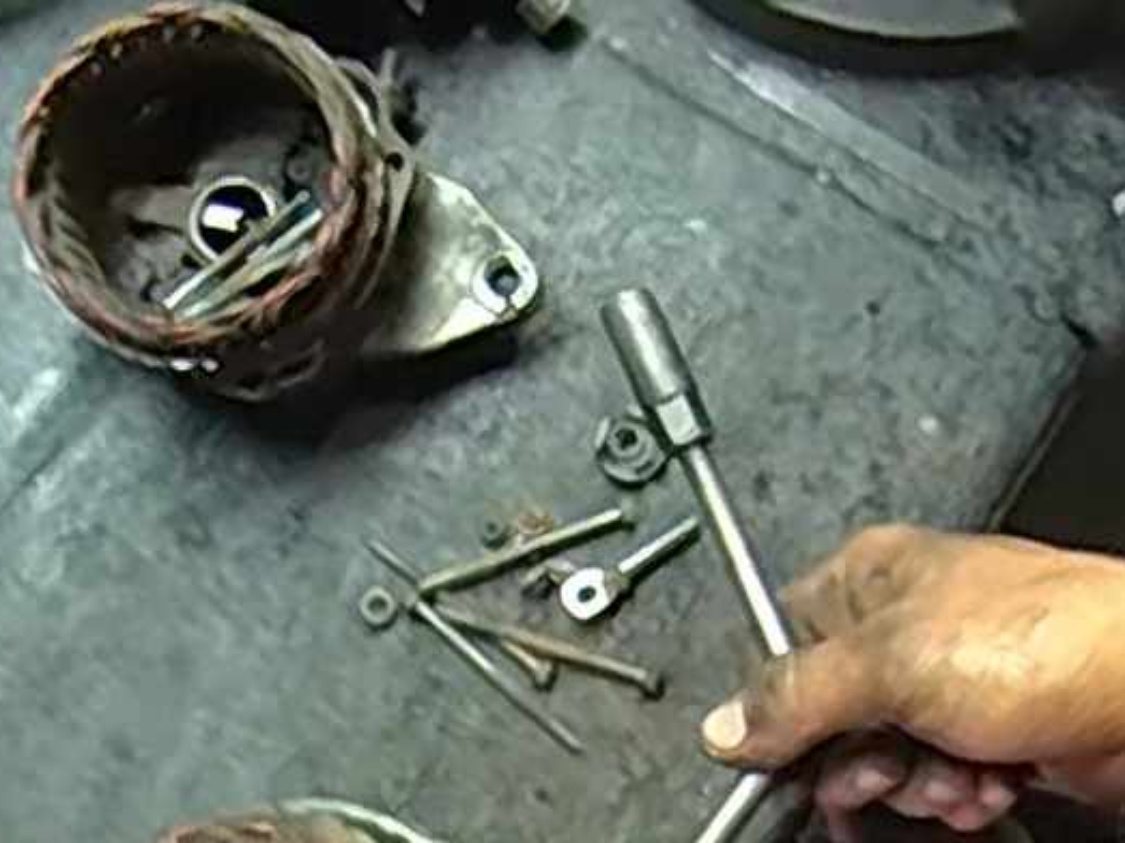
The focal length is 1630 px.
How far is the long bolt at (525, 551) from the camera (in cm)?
55.8
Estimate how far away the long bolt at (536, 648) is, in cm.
55.0
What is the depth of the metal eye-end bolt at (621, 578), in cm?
54.9
